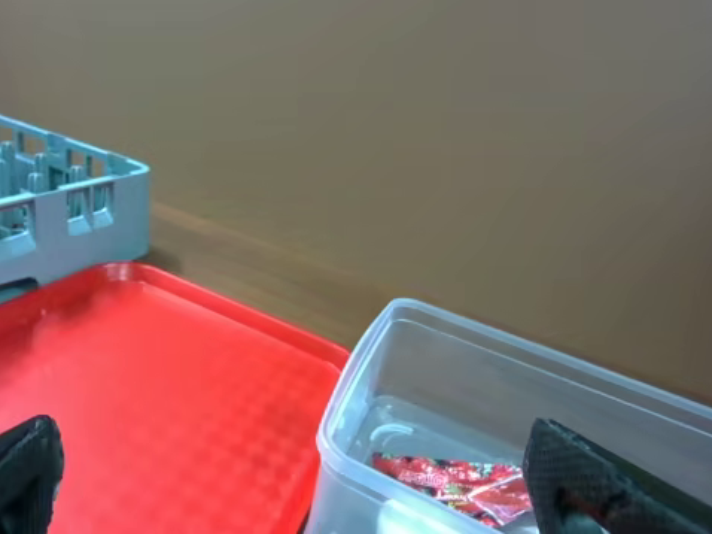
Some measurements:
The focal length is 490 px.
What distance lies between the shiny red snack wrapper seen at (481,488) and the tips of the gripper?
(1) 0.286 meters (2) 0.136 meters (3) 0.065 meters
Answer: (1) 0.286 meters
